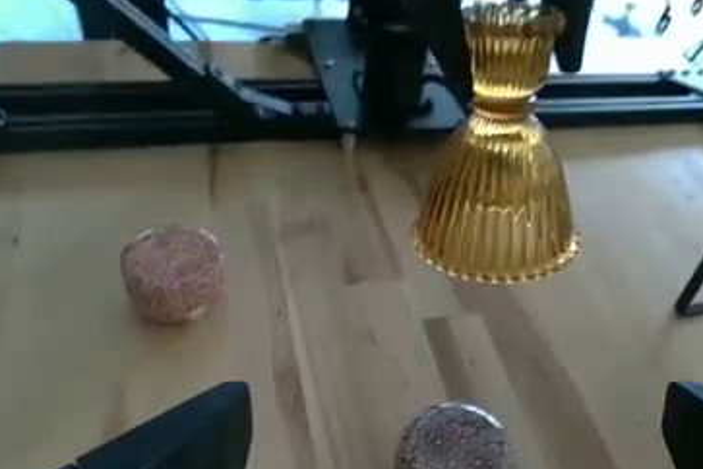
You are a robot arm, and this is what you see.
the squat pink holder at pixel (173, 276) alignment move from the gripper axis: Left by 15.7 cm, down by 6.7 cm.
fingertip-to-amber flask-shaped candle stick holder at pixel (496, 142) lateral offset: Right by 2.1 cm.
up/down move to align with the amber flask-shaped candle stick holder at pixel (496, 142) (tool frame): Up by 2.7 cm.
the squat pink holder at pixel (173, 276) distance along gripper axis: 26.8 cm.
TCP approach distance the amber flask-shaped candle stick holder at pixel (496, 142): 14.3 cm.
